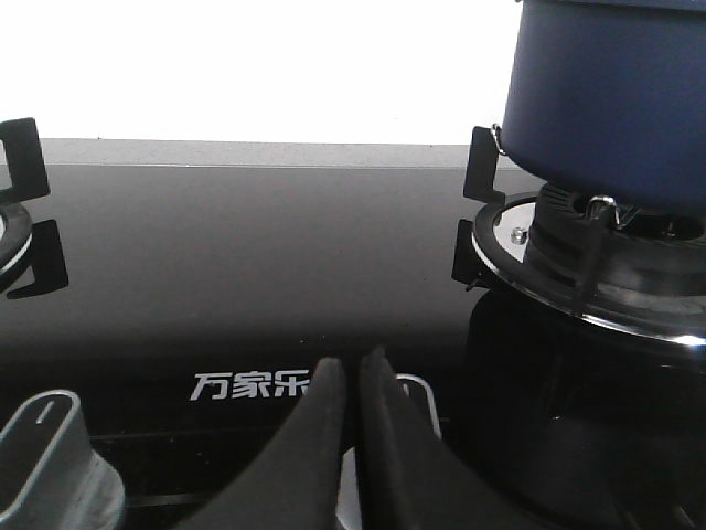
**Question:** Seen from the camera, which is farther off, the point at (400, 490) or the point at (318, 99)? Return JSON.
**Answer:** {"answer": "point at (318, 99)"}

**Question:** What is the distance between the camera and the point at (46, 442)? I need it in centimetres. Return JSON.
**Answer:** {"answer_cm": 14.4}

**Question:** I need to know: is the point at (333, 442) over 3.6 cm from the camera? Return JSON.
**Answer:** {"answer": true}

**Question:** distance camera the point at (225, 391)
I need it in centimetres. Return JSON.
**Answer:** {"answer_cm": 21.9}

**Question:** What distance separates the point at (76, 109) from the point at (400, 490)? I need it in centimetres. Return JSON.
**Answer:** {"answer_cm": 54.0}

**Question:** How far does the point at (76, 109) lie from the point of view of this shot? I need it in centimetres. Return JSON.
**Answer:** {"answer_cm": 51.0}

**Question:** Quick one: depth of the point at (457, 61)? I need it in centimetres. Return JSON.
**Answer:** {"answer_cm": 52.9}

